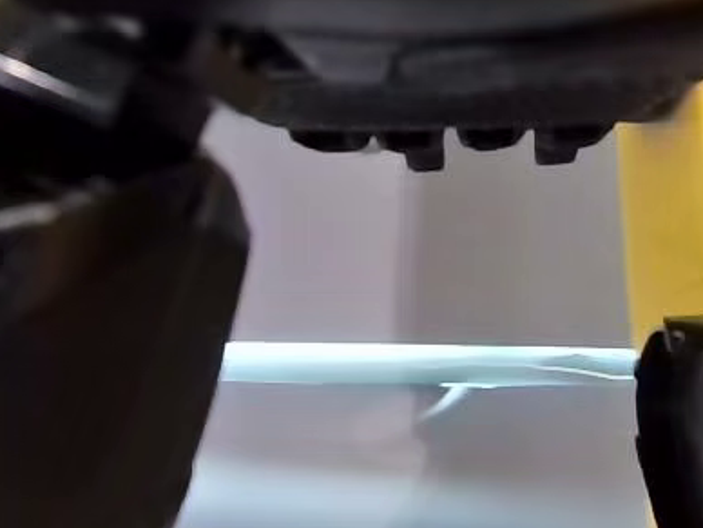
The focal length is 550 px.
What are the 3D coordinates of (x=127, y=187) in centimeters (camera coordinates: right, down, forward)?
(-2.2, -0.8, 5.6)

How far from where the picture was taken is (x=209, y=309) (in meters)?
0.071

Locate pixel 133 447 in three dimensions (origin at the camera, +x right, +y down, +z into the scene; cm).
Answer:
(-2.5, 2.2, 6.7)

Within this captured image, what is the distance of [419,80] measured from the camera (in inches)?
2.48

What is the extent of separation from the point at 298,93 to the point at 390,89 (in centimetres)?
1.1

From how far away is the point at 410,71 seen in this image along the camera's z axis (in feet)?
0.201

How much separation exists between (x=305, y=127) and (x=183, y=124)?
0.81 inches

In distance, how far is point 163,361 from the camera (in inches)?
2.66

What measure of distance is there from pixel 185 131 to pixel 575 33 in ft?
0.144

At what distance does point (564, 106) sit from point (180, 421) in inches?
2.56

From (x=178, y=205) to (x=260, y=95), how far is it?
1.6 cm

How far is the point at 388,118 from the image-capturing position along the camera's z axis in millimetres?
73

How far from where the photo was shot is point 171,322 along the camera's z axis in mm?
66

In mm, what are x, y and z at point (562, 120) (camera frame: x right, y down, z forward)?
(30, -20, 75)

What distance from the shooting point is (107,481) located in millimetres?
66

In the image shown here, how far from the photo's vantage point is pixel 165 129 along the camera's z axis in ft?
0.204

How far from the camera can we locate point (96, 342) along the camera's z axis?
2.26 inches
